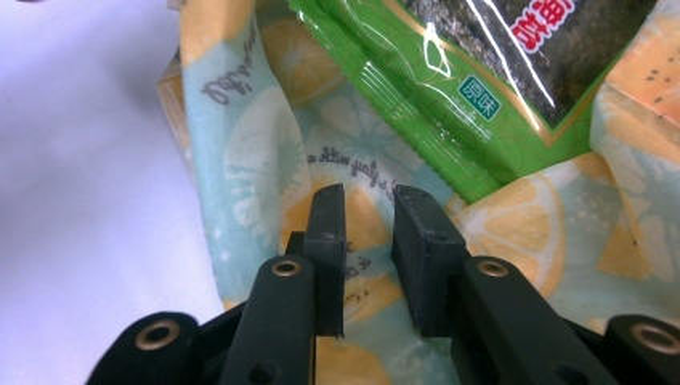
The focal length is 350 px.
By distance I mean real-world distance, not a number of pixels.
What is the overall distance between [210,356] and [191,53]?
62 millimetres

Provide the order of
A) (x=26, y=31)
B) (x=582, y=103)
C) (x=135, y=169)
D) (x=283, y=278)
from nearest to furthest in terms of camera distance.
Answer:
1. (x=283, y=278)
2. (x=582, y=103)
3. (x=135, y=169)
4. (x=26, y=31)

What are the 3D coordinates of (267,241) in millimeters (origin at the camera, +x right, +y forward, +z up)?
(-17, 84, -12)

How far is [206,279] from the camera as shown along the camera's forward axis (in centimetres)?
11.9

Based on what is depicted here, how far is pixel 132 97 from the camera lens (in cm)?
15.4

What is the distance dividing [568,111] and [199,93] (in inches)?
4.14

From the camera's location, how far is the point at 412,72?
0.11m

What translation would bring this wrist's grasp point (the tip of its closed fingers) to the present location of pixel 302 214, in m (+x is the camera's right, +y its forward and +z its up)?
(-0.019, -0.018, 0.001)

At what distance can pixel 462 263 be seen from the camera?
0.07 meters

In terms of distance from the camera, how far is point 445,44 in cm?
10.4

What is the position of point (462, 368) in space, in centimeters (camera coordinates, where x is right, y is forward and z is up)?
(2.4, 6.9, -3.5)

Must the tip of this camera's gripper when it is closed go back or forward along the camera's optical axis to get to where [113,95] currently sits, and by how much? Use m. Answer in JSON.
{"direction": "forward", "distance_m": 0.044}

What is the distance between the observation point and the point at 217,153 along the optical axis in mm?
78

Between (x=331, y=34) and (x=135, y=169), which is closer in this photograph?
(x=331, y=34)

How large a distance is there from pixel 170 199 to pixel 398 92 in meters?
0.09

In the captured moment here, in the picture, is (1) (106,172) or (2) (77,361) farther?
(1) (106,172)

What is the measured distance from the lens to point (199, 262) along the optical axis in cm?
12.2

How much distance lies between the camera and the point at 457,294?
0.230ft

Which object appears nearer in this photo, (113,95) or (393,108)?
(393,108)

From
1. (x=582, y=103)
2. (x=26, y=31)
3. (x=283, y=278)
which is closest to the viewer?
(x=283, y=278)

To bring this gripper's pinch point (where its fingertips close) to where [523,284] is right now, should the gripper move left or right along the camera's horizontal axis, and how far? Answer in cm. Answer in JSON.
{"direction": "right", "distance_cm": 2.5}

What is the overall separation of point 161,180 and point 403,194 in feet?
0.32

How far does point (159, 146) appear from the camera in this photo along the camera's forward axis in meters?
0.14

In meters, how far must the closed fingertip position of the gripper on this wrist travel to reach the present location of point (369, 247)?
0.02

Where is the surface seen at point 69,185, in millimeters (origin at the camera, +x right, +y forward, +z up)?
(-111, 142, 3)

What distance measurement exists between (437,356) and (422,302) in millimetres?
13

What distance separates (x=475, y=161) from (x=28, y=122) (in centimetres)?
19.3
